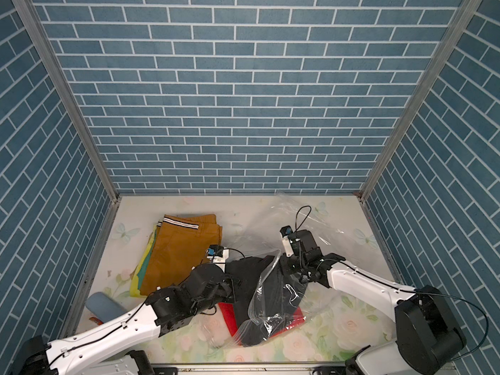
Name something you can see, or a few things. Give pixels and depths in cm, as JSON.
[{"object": "dark green garment", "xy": [141, 277], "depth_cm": 87.7}]
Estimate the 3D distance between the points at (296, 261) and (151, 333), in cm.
44.0
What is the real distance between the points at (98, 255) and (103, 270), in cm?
9.8
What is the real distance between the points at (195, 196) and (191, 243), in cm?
39.4
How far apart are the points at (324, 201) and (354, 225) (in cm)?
17.5
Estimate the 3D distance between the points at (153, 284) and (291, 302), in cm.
44.7
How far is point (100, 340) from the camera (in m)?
0.451
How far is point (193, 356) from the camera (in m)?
0.799
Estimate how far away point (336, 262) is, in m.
0.634
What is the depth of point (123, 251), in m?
1.049
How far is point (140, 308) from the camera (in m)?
0.504
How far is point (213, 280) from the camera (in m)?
0.543
